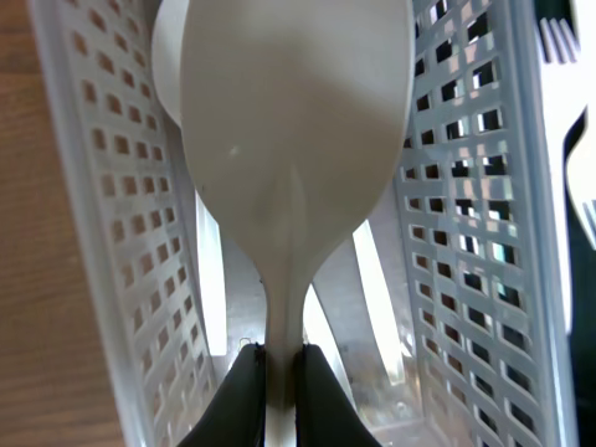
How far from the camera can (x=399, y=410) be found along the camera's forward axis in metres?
0.211

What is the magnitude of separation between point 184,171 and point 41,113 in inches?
2.75

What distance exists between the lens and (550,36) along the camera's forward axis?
7.68 inches

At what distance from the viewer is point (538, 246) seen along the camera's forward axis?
116mm

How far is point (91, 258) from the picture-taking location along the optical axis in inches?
4.10

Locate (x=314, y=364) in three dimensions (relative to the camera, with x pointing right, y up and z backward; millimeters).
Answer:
(3, -28, -79)

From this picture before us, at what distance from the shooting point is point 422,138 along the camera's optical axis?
16.6cm

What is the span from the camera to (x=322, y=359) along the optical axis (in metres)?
0.083

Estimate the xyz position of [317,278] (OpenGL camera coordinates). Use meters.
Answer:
(0.009, -0.027, -0.200)

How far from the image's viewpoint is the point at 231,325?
196 millimetres

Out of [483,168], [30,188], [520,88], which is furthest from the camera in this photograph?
[30,188]

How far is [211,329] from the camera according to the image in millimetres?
194

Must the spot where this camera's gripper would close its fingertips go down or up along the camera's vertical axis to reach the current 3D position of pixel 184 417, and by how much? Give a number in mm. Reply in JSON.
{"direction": "down", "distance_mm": 36}

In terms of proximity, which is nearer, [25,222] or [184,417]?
[184,417]

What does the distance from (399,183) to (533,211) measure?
0.272 feet

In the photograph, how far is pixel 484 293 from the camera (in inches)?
5.61

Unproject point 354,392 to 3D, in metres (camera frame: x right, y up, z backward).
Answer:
(0.029, -0.087, -0.207)

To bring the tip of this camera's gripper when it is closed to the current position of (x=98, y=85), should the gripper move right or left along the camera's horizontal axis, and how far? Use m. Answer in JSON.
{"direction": "left", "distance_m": 0.054}

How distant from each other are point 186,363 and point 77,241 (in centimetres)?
8.1

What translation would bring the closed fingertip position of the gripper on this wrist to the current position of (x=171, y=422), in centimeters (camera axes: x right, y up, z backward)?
(-3.5, -3.1, -3.4)

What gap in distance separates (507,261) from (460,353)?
0.056m

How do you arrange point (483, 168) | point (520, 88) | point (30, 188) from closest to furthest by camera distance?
point (520, 88)
point (483, 168)
point (30, 188)

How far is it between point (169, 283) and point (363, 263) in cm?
9.4

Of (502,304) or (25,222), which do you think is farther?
(25,222)

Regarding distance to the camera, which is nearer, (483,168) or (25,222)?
(483,168)

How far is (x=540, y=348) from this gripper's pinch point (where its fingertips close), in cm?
8.1

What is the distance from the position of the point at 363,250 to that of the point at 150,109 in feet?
0.386
